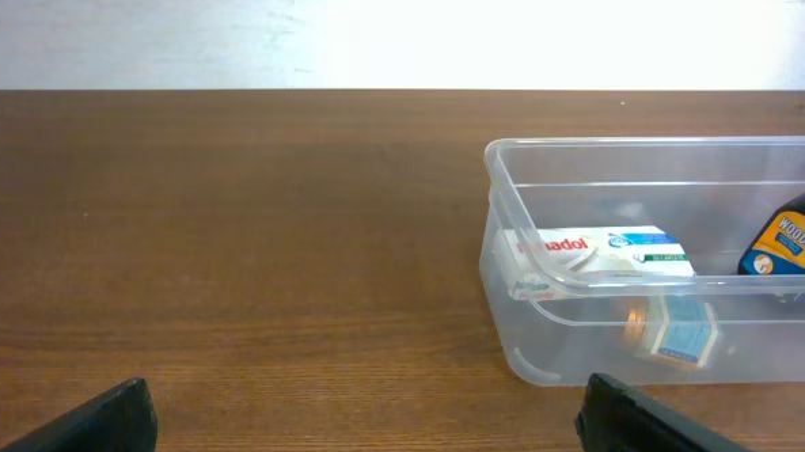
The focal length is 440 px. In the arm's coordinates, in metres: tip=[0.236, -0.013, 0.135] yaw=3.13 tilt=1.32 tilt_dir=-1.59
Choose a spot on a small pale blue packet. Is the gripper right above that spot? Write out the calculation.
Small pale blue packet: pixel (682, 331)
Going straight down, the gripper lands: below the image
Error right in the image ~ 0.164 m
Error up in the image ~ 0.094 m
Image right, in the arm's axes = (cos(yaw), sin(yaw)) = (cos(3.13), sin(3.13)) = (-1.000, 0.012)
Image up, in the arm's axes = (-sin(yaw), cos(yaw)) = (-0.012, -1.000)
Move = error right * image right + error up * image up = 0.164 * (-1.000, 0.012) + 0.094 * (-0.012, -1.000) = (-0.165, -0.092) m
New position = tip + move = (0.236, -0.013) + (-0.165, -0.092) = (0.071, -0.105) m
Length of the move = sqrt((-0.165)**2 + (-0.092)**2) = 0.189 m
Lined up (within 0.02 m)? 0.189 >= 0.02, so no
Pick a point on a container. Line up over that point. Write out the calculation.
Container: pixel (496, 202)
Going straight down, the gripper lands: below the image
Error right in the image ~ 0.074 m
Error up in the image ~ 0.163 m
Image right, in the arm's axes = (cos(yaw), sin(yaw)) = (cos(3.13), sin(3.13)) = (-1.000, 0.012)
Image up, in the arm's axes = (-sin(yaw), cos(yaw)) = (-0.012, -1.000)
Move = error right * image right + error up * image up = 0.074 * (-1.000, 0.012) + 0.163 * (-0.012, -1.000) = (-0.076, -0.162) m
New position = tip + move = (0.236, -0.013) + (-0.076, -0.162) = (0.160, -0.175) m
Length of the move = sqrt((-0.076)**2 + (-0.162)**2) = 0.179 m
Lined up to begin with (within 0.02 m)? 0.179 >= 0.02, so no
